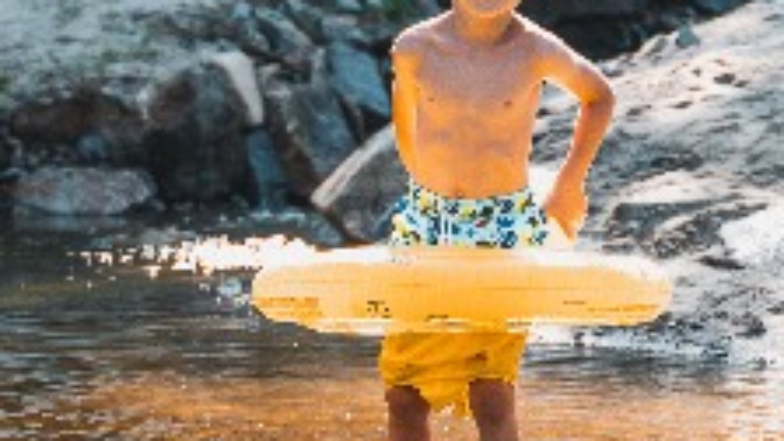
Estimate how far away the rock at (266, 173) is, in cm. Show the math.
Edge pixels: (256, 127), (274, 210)
Physical size ~ 41.4 cm
Size in pixels = sqrt((274 - 256)**2 + (210 - 127)**2) = 85 px
Focal length ~ 3020 px
Distance from the camera = focal length * physical size / size in pixels = 3020 * 41.4 / 85 = 1470.9 cm
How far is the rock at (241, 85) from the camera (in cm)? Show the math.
Edge pixels: (219, 51), (261, 126)
Physical size ~ 43.0 cm
Size in pixels = sqrt((261 - 219)**2 + (126 - 51)**2) = 86 px
Distance from the camera = focal length * physical size / size in pixels = 3020 * 43.0 / 86 = 1510.0 cm
